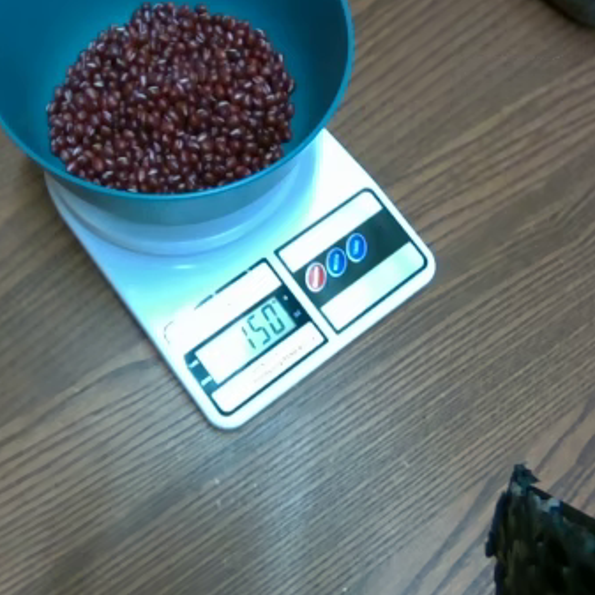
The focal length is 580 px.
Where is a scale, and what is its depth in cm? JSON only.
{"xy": [253, 288], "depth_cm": 30.3}
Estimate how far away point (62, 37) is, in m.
0.30
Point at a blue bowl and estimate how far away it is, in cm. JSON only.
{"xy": [41, 23], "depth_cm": 28.7}
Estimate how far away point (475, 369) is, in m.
0.31
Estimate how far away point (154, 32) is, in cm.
31.1
